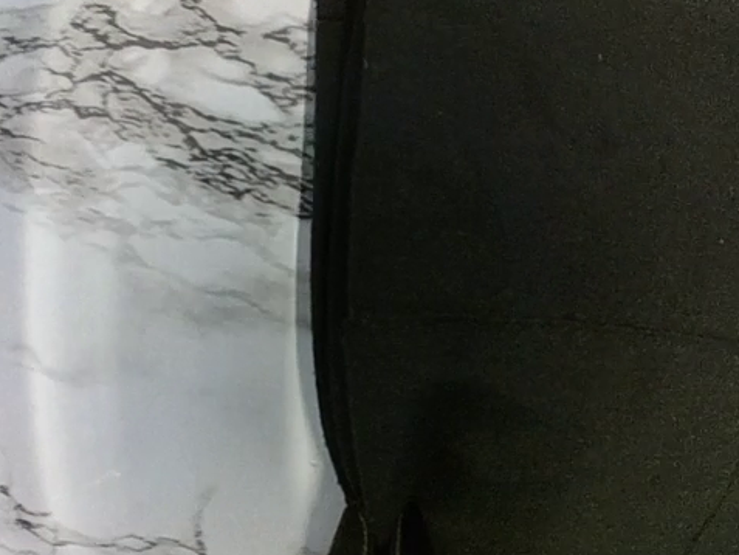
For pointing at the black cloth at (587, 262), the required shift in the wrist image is up.
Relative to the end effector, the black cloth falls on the right.
